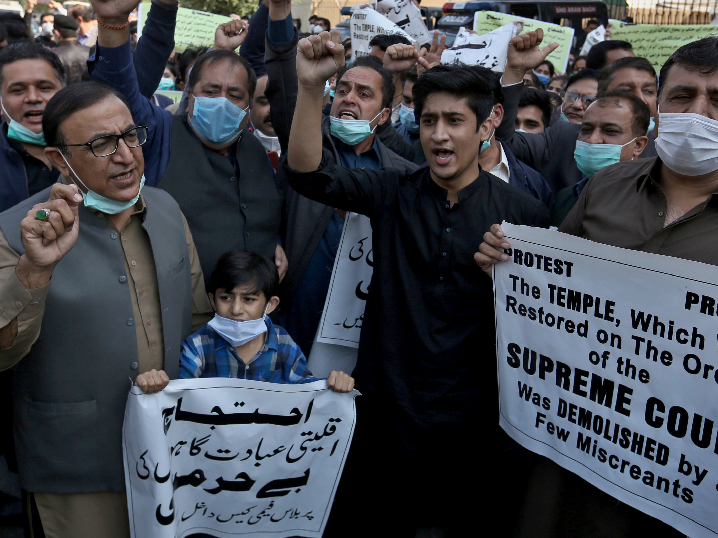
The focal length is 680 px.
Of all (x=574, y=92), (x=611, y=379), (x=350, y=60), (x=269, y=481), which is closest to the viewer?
(x=611, y=379)

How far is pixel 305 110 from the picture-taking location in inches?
105

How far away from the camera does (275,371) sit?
2.81 meters

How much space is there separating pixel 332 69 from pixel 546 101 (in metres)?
2.67

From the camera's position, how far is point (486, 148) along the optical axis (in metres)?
3.27

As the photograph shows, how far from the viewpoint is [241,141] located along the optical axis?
3.36m

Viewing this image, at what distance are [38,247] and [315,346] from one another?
152 cm

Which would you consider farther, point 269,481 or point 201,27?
point 201,27

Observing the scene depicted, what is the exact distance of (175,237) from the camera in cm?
262

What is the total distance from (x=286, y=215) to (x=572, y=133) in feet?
6.67

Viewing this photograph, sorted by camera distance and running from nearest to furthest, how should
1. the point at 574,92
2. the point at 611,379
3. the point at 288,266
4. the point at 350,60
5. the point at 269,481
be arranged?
the point at 611,379 < the point at 269,481 < the point at 288,266 < the point at 574,92 < the point at 350,60

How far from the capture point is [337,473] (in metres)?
2.77

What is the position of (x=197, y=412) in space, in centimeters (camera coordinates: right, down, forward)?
(-59, 52, 254)

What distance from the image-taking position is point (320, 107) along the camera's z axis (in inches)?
106

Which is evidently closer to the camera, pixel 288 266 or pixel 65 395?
pixel 65 395

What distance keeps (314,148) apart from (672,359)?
1508 mm

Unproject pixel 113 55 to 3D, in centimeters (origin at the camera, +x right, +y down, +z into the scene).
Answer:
(-100, -88, 285)

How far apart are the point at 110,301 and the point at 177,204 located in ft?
1.72

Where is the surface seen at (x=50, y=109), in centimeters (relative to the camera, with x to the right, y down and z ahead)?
(-103, -54, 235)

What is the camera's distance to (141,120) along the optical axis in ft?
9.67

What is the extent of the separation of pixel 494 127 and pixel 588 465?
1.47m

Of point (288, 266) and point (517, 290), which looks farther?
point (288, 266)

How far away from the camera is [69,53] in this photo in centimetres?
662
